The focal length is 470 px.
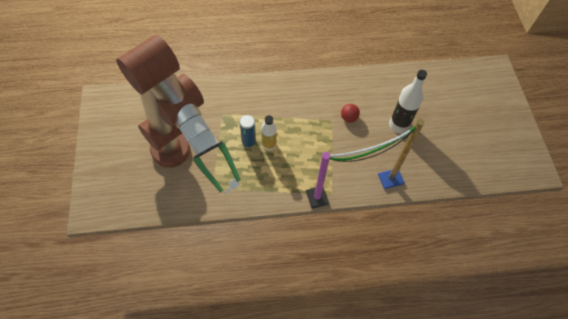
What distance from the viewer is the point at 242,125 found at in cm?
156.1

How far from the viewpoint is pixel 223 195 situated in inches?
62.42

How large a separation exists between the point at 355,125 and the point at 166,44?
826 mm

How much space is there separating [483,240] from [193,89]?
174.7 cm

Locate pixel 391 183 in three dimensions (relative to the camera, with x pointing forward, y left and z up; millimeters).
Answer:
(1605, -369, -81)

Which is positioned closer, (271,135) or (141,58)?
(141,58)

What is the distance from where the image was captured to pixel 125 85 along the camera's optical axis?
1792 millimetres

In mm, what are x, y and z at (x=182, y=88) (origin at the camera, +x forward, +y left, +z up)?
(1266, 274, 193)

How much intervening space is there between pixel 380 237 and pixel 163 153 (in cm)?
124.0

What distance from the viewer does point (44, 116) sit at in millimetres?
2637

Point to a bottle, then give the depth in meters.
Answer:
[408,104], 1.562 meters

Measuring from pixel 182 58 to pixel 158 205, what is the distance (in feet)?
4.98

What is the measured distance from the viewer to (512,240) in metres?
2.35

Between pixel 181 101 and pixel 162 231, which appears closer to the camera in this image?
pixel 181 101

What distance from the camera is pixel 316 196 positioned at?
1.55m

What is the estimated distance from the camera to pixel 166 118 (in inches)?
51.29

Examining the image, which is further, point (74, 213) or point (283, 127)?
point (283, 127)

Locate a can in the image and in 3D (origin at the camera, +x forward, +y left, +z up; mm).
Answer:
(248, 131), at (1575, 120, 96)

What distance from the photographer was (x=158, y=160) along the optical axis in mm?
1604
